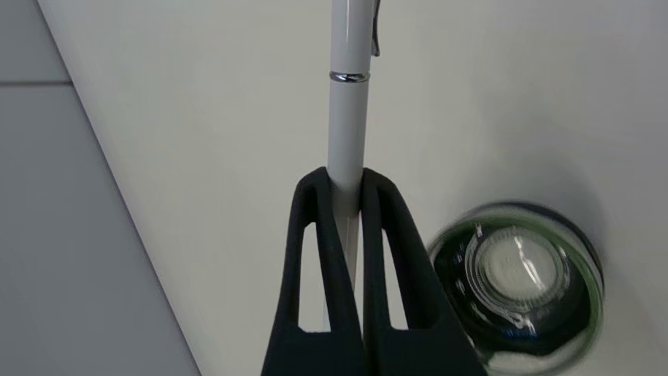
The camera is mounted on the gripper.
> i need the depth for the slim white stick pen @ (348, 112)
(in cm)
About 11.0 cm from the camera.
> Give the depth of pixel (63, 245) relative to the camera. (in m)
I'd say 0.354 m.
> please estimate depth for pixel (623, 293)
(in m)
0.223 m.
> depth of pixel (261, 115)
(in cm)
Depth: 31.4 cm.
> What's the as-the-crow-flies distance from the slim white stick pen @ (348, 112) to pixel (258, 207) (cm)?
That's roughly 23.1 cm.
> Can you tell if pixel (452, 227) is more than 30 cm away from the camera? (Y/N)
N
